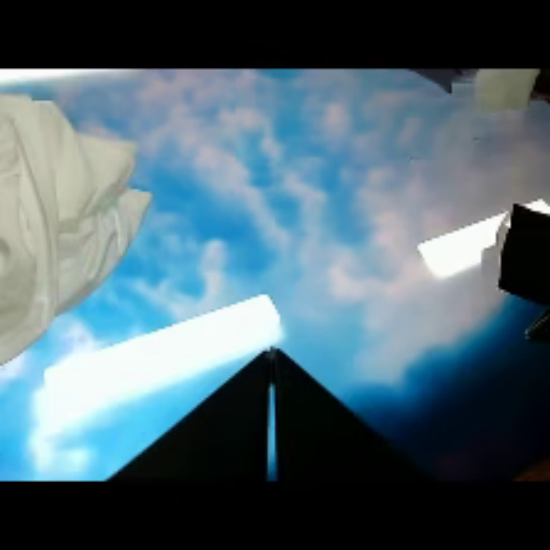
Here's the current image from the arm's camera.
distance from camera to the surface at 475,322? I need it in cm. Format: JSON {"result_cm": 65.9}
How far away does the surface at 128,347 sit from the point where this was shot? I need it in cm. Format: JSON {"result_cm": 54.6}
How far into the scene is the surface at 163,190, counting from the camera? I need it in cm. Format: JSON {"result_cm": 65.2}
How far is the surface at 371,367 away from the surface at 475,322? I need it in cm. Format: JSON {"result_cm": 14.7}
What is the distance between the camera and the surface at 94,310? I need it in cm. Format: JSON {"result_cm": 55.7}
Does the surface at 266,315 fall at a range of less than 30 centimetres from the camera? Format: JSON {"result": false}
